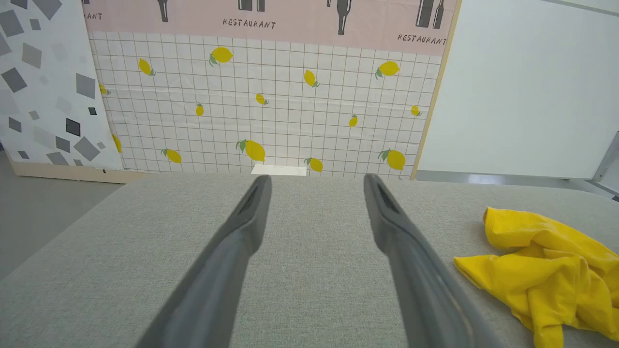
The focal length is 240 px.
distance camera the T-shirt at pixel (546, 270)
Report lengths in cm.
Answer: 21.0 centimeters
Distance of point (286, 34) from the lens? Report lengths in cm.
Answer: 79.4 centimeters
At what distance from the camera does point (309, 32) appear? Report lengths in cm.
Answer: 79.2 centimeters
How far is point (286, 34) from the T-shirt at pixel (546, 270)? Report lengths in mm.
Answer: 849 millimeters
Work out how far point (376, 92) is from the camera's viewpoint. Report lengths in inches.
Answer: 34.4 inches
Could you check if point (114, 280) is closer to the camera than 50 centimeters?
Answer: yes
